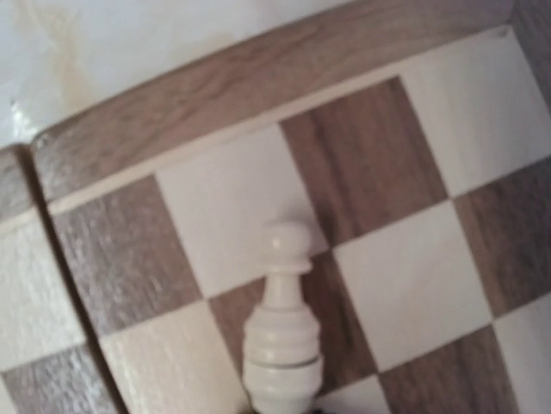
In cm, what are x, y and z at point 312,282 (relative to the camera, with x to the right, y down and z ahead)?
(0.9, 1.7, 9.6)

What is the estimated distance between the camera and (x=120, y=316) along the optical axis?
9.7 centimetres

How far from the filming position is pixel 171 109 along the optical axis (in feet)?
0.318

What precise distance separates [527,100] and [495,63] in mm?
12

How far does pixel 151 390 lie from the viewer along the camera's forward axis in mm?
96

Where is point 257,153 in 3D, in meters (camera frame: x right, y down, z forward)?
(-0.003, -0.012, 0.096)

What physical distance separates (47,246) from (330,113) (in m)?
0.073

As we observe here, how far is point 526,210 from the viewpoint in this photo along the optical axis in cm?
9.5

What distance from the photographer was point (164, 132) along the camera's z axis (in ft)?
0.318

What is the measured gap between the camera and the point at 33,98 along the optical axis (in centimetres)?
12.4

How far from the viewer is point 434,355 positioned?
0.095 metres

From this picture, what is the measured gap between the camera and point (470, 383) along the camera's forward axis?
9.5cm

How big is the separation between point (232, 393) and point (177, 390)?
0.51 inches

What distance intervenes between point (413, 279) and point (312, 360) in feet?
0.098

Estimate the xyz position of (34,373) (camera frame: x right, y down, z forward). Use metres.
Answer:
(-0.059, 0.041, 0.097)

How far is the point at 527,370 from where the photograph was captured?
0.310 ft

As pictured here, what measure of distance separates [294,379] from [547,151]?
79mm

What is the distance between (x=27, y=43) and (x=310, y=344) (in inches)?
4.85
